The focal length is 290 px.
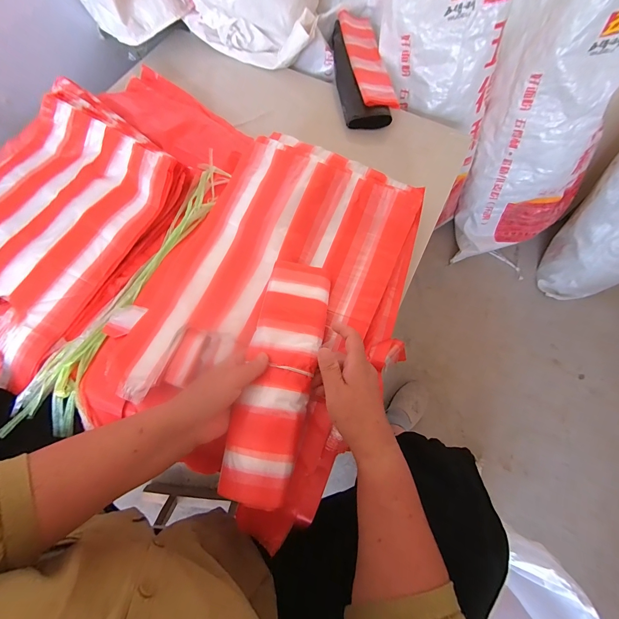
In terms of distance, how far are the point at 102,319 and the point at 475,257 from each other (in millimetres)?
1049

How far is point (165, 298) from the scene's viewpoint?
17.70 inches

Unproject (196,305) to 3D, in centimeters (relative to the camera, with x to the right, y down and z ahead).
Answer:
(-17.1, -0.7, 44.4)

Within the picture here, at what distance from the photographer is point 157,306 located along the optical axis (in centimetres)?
44.8

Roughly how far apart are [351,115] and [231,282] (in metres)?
0.46

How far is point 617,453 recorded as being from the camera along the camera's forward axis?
2.542 ft

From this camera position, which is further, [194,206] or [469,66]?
[469,66]

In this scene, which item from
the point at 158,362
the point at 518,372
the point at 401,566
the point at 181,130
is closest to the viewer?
the point at 401,566

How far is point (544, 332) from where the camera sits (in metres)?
0.91

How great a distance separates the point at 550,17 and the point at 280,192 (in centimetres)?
62.7

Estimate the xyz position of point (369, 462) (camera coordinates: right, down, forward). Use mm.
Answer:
(61, 155, 297)

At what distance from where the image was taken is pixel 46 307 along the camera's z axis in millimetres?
445

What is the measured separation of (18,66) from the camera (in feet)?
1.93

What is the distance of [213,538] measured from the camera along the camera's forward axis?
15.03 inches

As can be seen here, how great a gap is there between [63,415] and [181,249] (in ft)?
1.01

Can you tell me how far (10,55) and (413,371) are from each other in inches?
46.95

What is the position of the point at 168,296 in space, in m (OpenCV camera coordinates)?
(-0.216, -0.020, 0.451)

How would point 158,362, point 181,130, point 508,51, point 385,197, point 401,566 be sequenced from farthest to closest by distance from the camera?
point 508,51
point 181,130
point 385,197
point 158,362
point 401,566

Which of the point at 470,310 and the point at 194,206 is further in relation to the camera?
the point at 470,310

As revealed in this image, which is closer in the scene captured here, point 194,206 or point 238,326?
point 238,326

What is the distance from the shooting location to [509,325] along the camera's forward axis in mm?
915

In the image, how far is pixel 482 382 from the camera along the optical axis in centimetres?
86.9

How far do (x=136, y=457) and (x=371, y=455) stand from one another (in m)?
0.24
